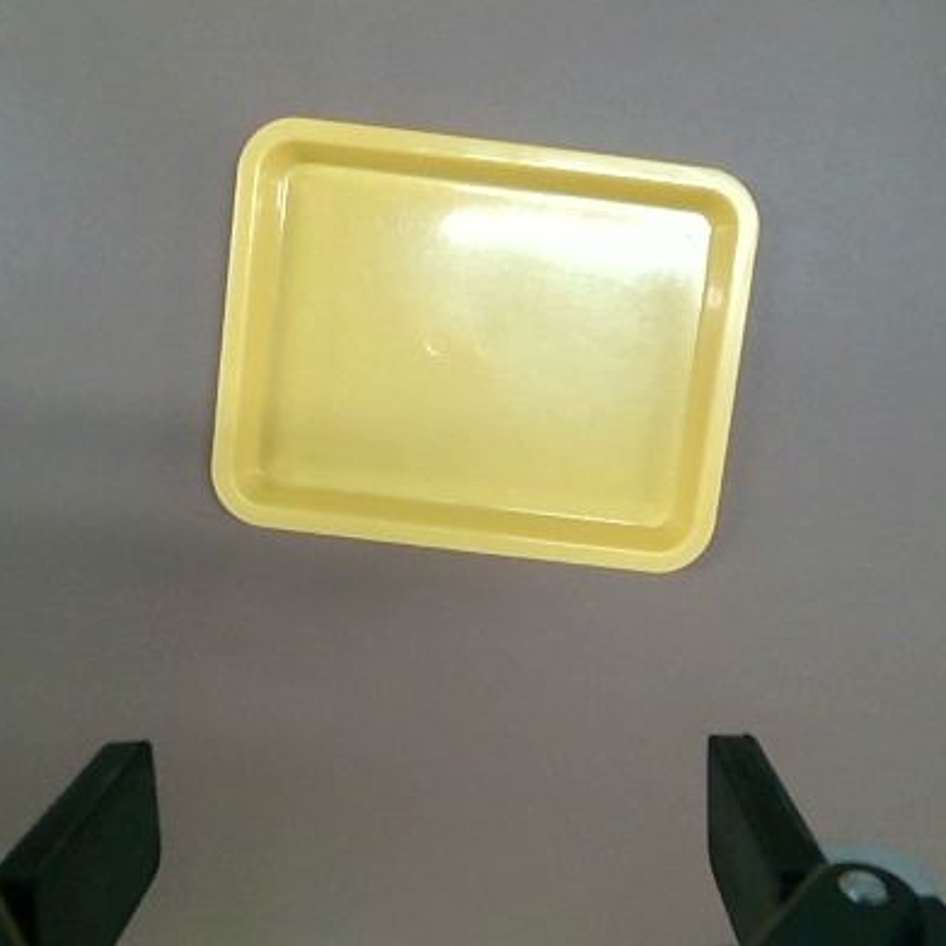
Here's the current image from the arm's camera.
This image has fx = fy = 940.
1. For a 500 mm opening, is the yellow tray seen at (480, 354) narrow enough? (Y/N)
Y
